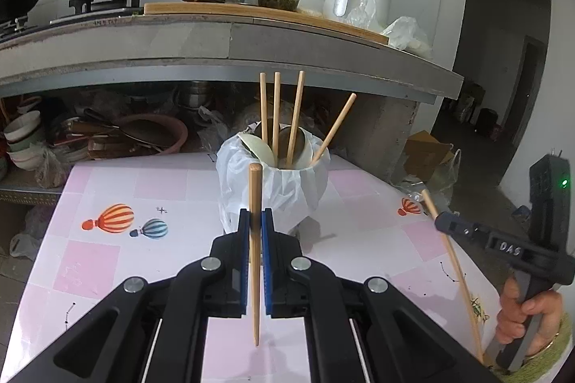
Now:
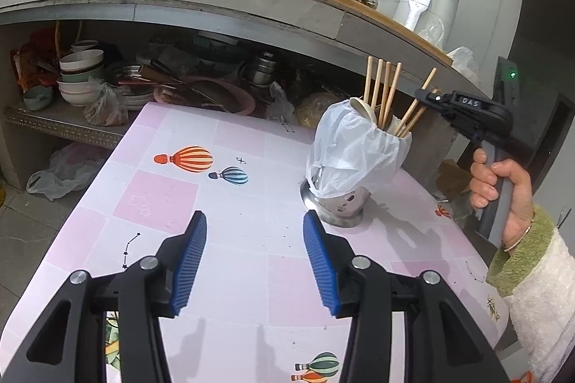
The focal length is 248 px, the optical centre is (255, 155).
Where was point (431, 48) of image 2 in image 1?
[356, 31]
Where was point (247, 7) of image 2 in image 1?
[125, 53]
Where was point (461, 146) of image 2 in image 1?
[430, 113]
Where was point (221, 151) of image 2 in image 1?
[142, 203]
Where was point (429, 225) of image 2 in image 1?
[387, 231]
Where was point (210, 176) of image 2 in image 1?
[131, 234]
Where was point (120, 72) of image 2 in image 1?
[59, 129]
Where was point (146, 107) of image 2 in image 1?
[74, 170]
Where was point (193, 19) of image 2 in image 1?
[88, 77]
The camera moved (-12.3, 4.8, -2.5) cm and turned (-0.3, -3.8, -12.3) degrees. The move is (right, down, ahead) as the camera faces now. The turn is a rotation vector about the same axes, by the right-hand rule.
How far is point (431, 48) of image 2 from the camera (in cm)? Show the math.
Same point in image 1: (356, 31)
Lens distortion: too large to triangulate
Estimated depth ~ 38.9 cm
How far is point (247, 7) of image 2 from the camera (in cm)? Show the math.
Same point in image 1: (125, 53)
Lens distortion: too large to triangulate
Estimated depth ~ 34.6 cm
